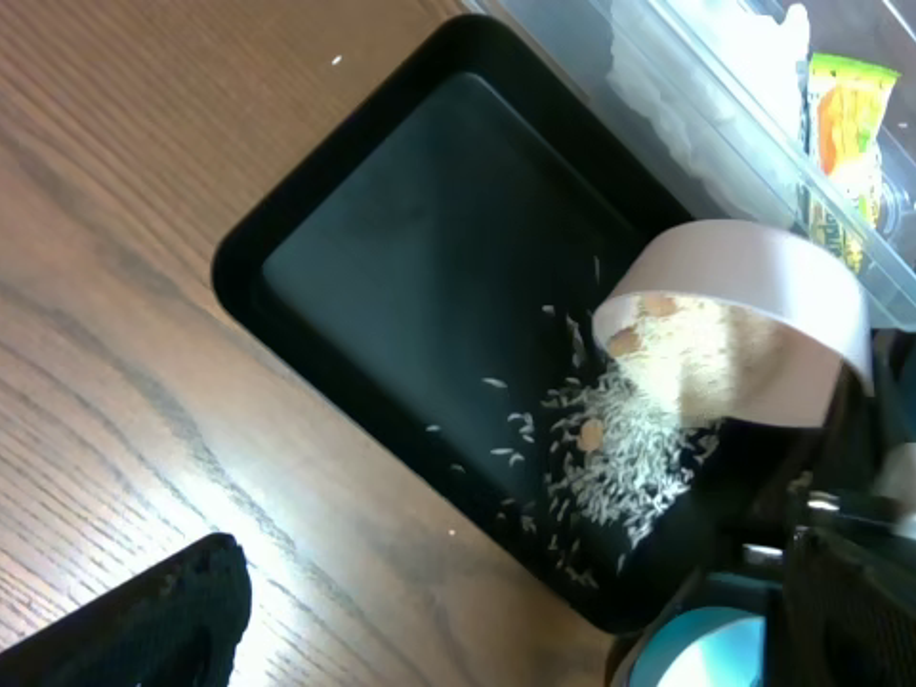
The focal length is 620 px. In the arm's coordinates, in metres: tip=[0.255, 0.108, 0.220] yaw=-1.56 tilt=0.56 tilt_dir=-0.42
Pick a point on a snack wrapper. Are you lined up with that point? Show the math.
Snack wrapper: pixel (848, 83)
Going straight down, the gripper lands at: (396, 430)
Gap right in the image ≈ 0.237 m
Gap up in the image ≈ 0.191 m
Image right, in the arm's axes = (cos(yaw), sin(yaw)) = (cos(-1.56), sin(-1.56)) = (0.011, -1.000)
Image up, in the arm's axes = (-sin(yaw), cos(yaw)) = (1.000, 0.011)
Move = gap right × image right + gap up × image up = 0.237 × (0.011, -1.000) + 0.191 × (1.000, 0.011) = (0.194, -0.235) m
Target = tip + move = (0.255, 0.108) + (0.194, -0.235) = (0.449, -0.127) m
Length of the move = √(0.194² + (-0.235)²) = 0.305 m
Lined up (within 0.02 m)? 0.305 ≥ 0.02, so no
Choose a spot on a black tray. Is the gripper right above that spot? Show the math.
Black tray: pixel (451, 220)
Going straight down, the gripper lands at: (396, 430)
Gap right in the image ≈ 0.026 m
Gap up in the image ≈ 0.110 m
Image right, in the arm's axes = (cos(yaw), sin(yaw)) = (cos(-1.56), sin(-1.56)) = (0.011, -1.000)
Image up, in the arm's axes = (-sin(yaw), cos(yaw)) = (1.000, 0.011)
Move = gap right × image right + gap up × image up = 0.026 × (0.011, -1.000) + 0.110 × (1.000, 0.011) = (0.110, -0.025) m
Target = tip + move = (0.255, 0.108) + (0.110, -0.025) = (0.365, 0.083) m
Length of the move = √(0.110² + (-0.025)²) = 0.113 m
Lined up (within 0.02 m)? 0.113 ≥ 0.02, so no
